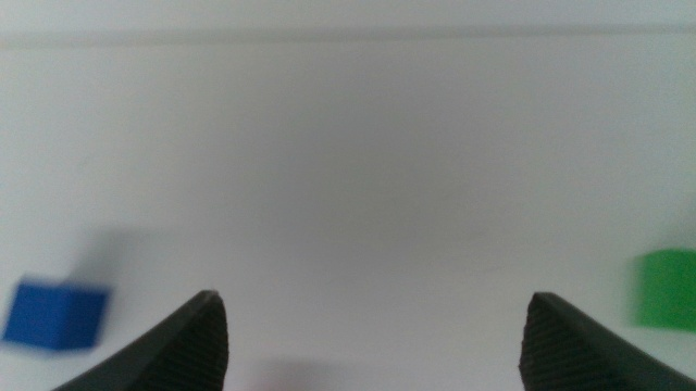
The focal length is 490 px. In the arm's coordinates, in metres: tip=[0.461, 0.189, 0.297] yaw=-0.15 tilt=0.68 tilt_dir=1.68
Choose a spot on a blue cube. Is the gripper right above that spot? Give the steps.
Blue cube: pixel (57, 313)
Where the gripper would land: (428, 343)
Offset right in the image ≈ -0.283 m
Offset up in the image ≈ 0.020 m
Image right, in the arm's axes = (cos(yaw), sin(yaw)) = (cos(-0.15), sin(-0.15)) = (0.989, -0.149)
Image up, in the arm's axes = (-sin(yaw), cos(yaw)) = (0.149, 0.989)
Move = offset right * image right + offset up * image up = -0.283 * (0.989, -0.149) + 0.020 * (0.149, 0.989) = (-0.277, 0.062) m
New position = tip + move = (0.461, 0.189) + (-0.277, 0.062) = (0.184, 0.251) m
Length of the move = sqrt((-0.277)^2 + 0.062^2) = 0.284 m
Lined up (within 0.02 m)? 0.284 >= 0.02, so no
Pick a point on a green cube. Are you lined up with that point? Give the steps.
Green cube: pixel (668, 265)
Where the gripper would land: (428, 343)
Offset right in the image ≈ 0.167 m
Offset up in the image ≈ 0.054 m
Image right, in the arm's axes = (cos(yaw), sin(yaw)) = (cos(-0.15), sin(-0.15)) = (0.989, -0.149)
Image up, in the arm's axes = (-sin(yaw), cos(yaw)) = (0.149, 0.989)
Move = offset right * image right + offset up * image up = 0.167 * (0.989, -0.149) + 0.054 * (0.149, 0.989) = (0.173, 0.029) m
New position = tip + move = (0.461, 0.189) + (0.173, 0.029) = (0.634, 0.218) m
Length of the move = sqrt(0.173^2 + 0.029^2) = 0.175 m
Lined up (within 0.02 m)? 0.175 >= 0.02, so no
